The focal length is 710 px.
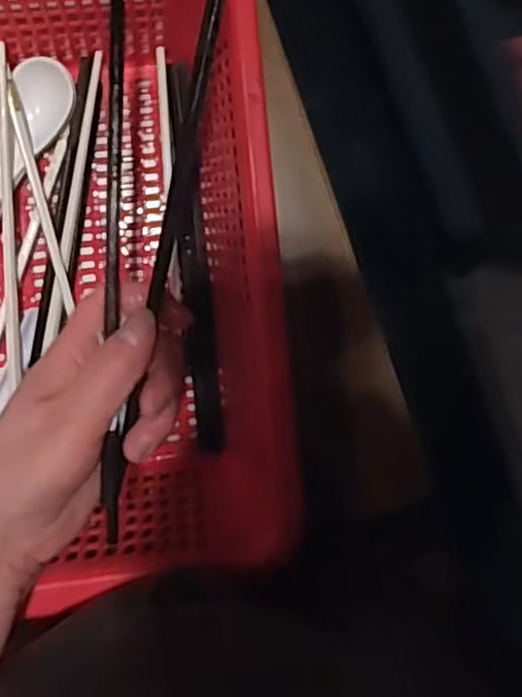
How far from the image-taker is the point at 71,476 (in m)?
0.301

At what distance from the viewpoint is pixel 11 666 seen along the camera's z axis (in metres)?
0.329

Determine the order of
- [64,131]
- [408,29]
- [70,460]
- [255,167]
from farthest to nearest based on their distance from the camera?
[408,29] → [64,131] → [255,167] → [70,460]

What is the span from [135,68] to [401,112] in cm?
93.7

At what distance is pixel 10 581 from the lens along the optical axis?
1.029 feet

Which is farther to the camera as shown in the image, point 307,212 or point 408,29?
point 408,29

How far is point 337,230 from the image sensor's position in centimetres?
47.1

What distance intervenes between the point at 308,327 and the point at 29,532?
23.1 centimetres

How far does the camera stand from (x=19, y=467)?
29.6 centimetres

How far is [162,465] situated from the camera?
0.467 metres

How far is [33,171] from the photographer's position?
422 millimetres

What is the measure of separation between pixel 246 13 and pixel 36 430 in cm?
23.2

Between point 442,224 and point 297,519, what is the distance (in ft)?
3.422

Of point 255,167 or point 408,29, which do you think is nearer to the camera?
point 255,167

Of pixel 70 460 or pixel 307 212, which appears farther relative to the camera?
pixel 307 212

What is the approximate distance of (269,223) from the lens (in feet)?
1.221

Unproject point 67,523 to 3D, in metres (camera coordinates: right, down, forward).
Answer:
(-0.085, 0.073, 0.327)

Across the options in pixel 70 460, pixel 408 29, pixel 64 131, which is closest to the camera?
pixel 70 460

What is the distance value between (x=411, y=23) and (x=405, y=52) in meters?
0.052

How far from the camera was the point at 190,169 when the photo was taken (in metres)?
0.440

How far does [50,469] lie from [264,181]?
0.176 meters

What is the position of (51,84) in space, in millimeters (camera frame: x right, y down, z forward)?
(-132, -166, 421)

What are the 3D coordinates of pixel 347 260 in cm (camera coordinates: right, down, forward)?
(5.7, -6.0, 47.5)
